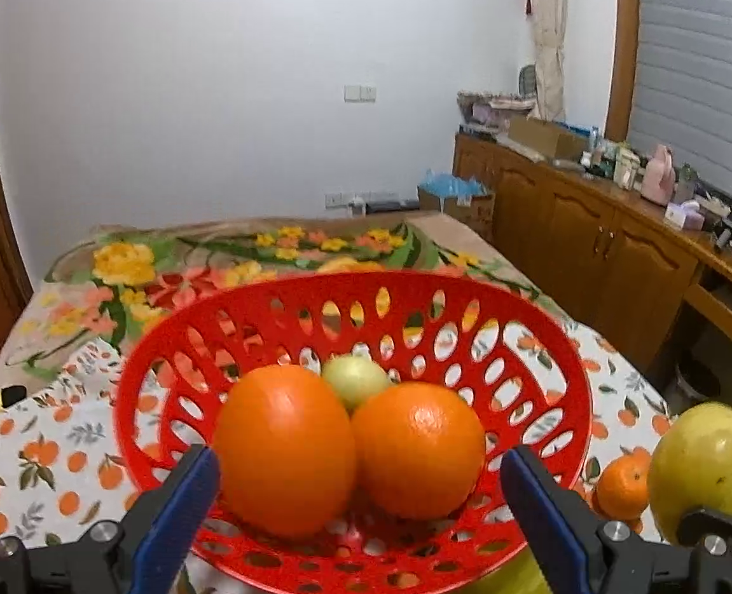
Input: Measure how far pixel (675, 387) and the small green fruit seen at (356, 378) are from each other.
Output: Going straight from pixel (675, 387) to the small green fruit seen at (356, 378) covers 153.0 centimetres.
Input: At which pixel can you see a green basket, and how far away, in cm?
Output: This photo doesn't show any green basket.
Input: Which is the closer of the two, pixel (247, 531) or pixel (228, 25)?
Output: In this photo, of pixel (247, 531) and pixel (228, 25), the one closer to the camera is pixel (247, 531).
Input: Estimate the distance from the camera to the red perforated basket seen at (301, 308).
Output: The red perforated basket seen at (301, 308) appears at a camera distance of 29.3 centimetres.
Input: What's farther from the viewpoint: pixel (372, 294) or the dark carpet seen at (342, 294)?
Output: This photo doesn't show any dark carpet.
